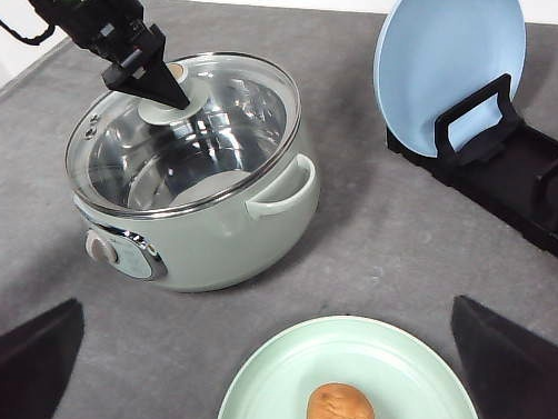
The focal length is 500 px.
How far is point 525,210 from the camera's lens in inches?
19.08

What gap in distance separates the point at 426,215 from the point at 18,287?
1.522ft

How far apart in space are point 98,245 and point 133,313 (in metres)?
0.10

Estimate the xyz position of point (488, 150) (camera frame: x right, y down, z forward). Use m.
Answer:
(0.227, -0.064, 0.552)

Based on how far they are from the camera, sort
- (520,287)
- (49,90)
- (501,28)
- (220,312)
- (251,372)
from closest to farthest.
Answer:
(251,372) → (520,287) → (220,312) → (501,28) → (49,90)

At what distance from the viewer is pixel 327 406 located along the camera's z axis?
1.225ft

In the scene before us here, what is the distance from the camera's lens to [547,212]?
1.563 feet

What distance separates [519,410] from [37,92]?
0.94 metres

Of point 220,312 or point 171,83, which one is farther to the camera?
point 220,312

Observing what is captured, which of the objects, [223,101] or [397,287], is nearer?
[397,287]

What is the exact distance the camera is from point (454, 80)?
1.826ft

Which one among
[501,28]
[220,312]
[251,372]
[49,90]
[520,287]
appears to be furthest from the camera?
[49,90]

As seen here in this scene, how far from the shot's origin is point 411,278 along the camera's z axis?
48.8 centimetres

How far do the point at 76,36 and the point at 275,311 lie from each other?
0.30 metres

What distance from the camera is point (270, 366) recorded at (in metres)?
0.44

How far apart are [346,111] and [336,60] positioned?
0.12m

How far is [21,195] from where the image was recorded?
2.257 ft

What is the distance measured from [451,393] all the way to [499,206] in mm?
200

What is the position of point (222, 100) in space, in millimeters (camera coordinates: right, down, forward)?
(-64, -125, 569)

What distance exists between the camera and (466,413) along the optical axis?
15.08 inches

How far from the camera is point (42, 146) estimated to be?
2.478ft

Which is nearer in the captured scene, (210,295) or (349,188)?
(210,295)

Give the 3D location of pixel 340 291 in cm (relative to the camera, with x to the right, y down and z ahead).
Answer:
(6.0, 8.0, 49.3)
